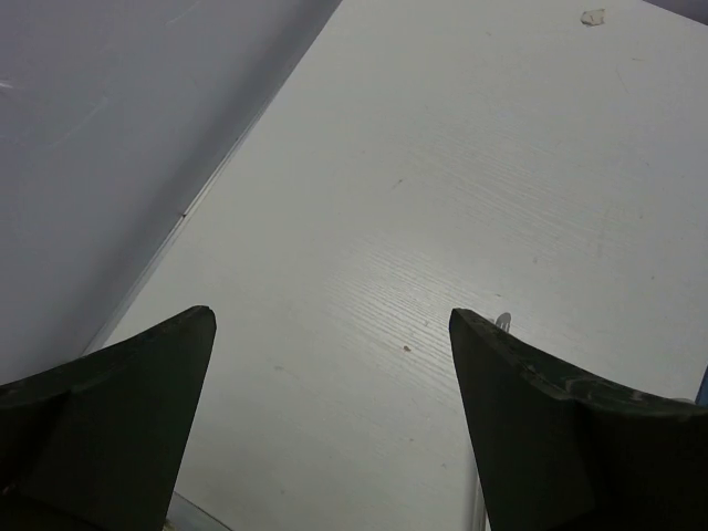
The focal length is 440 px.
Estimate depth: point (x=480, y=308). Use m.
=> It's about 0.41 m away.
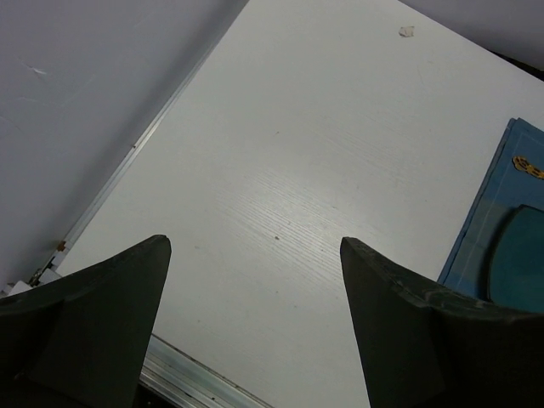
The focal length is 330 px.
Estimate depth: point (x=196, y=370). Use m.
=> It's about 0.47 m away.
